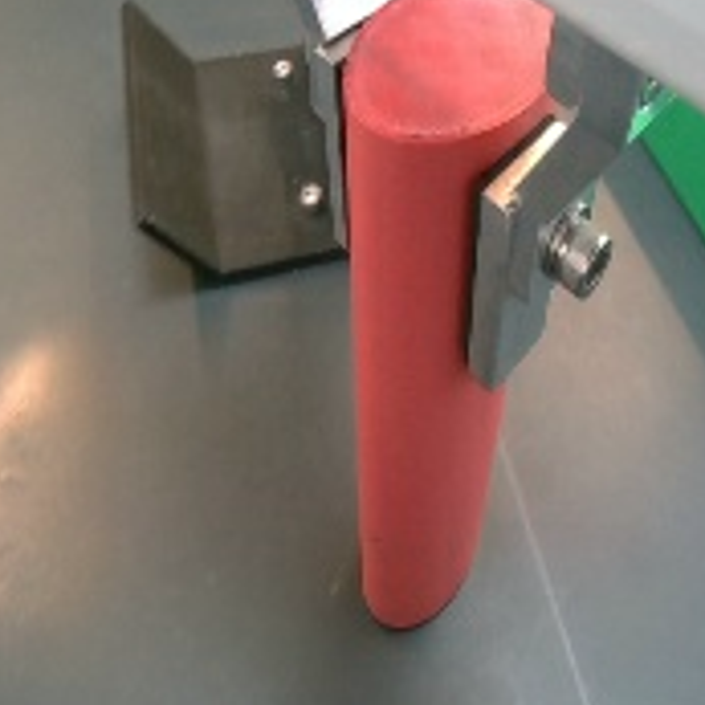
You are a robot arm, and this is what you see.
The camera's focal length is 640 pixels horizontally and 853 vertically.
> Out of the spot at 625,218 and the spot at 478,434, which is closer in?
The spot at 478,434
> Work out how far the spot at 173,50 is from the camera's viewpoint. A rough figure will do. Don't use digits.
Thirty-four centimetres
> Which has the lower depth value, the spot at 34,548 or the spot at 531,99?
The spot at 531,99
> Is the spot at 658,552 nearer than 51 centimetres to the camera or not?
Yes
